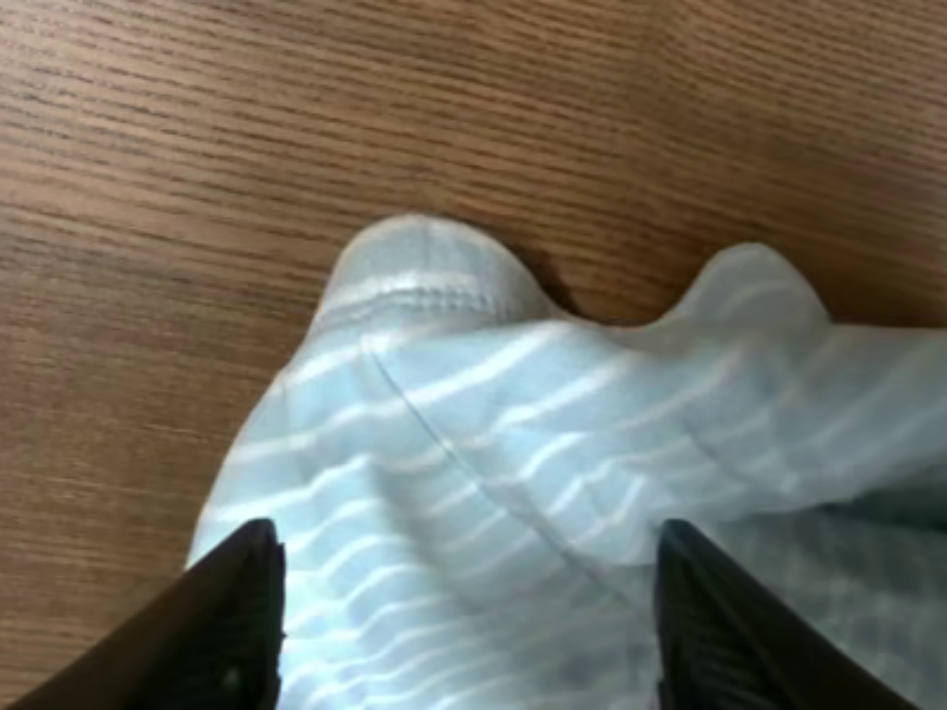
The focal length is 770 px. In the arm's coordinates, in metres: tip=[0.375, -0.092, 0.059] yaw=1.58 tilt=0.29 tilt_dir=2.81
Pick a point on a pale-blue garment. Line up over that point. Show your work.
Pale-blue garment: pixel (482, 437)
Going straight down, the gripper lands at: (442, 401)
Error right in the picture ~ 0.008 m
Error up in the picture ~ -0.009 m
Picture right, in the arm's axes = (cos(yaw), sin(yaw)) = (cos(1.58), sin(1.58)) = (-0.009, 1.000)
Picture up, in the arm's axes = (-sin(yaw), cos(yaw)) = (-1.000, -0.009)
Move = error right * picture right + error up * picture up = 0.008 * (-0.009, 1.000) + (-0.009) * (-1.000, -0.009) = (0.009, 0.008) m
New position = tip + move = (0.375, -0.092) + (0.009, 0.008) = (0.384, -0.084) m
Length of the move = sqrt(0.009**2 + 0.008**2) = 0.012 m
Already lined up (within 0.02 m)? 0.012 < 0.02, so yes
